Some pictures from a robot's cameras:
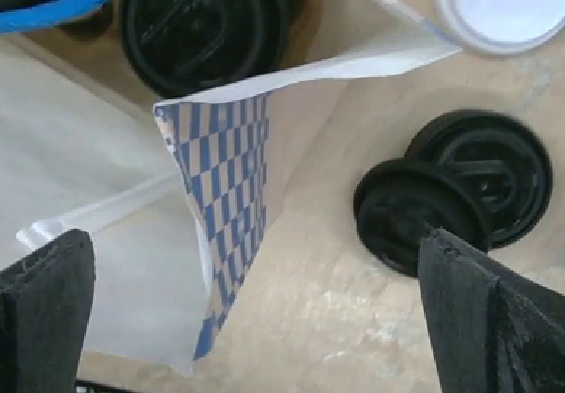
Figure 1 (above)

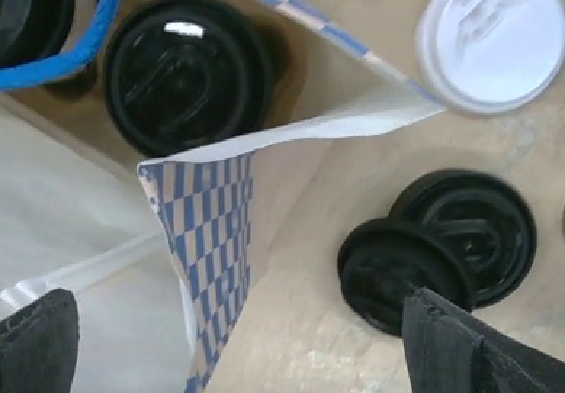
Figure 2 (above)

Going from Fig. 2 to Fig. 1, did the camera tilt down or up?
down
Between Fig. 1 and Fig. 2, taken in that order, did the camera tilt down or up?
up
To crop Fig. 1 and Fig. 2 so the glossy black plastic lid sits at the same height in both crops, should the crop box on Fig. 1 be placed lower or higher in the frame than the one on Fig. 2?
higher
